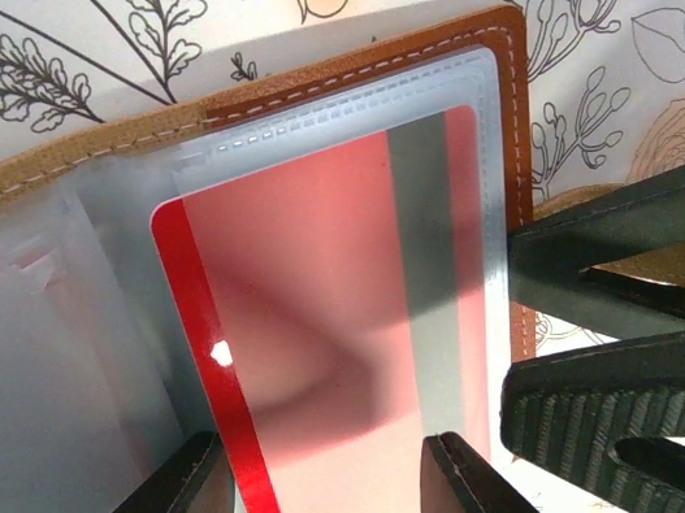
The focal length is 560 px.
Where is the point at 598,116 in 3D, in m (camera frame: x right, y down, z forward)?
(0.053, -0.029, 0.119)

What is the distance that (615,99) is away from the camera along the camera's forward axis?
0.120 metres

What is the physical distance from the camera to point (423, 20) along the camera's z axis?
0.091m

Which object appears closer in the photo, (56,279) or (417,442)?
(56,279)

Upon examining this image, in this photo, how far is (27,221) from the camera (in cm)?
6.9

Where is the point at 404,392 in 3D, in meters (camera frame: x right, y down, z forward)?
(0.012, 0.026, 0.109)

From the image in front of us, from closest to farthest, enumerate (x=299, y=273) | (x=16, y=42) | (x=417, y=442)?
(x=16, y=42) < (x=299, y=273) < (x=417, y=442)

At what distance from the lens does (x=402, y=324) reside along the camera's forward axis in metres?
0.103

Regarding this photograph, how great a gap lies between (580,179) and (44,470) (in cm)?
11.4

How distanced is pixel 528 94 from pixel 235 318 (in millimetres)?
69

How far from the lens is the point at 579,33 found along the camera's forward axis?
4.28 inches

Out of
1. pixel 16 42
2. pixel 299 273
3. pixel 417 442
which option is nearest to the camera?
pixel 16 42

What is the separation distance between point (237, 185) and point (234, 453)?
45mm

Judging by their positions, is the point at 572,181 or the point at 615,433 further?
the point at 572,181

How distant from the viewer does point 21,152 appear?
6.9cm

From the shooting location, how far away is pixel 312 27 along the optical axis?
0.271 feet

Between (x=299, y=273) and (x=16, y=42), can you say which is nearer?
(x=16, y=42)

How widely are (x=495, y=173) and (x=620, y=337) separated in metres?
0.043

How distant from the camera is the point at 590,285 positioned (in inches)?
4.35

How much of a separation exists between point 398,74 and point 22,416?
7.4 centimetres

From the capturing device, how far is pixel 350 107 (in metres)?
0.085

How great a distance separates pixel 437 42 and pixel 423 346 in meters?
0.054

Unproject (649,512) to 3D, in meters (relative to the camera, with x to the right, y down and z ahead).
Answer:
(0.043, 0.036, 0.080)
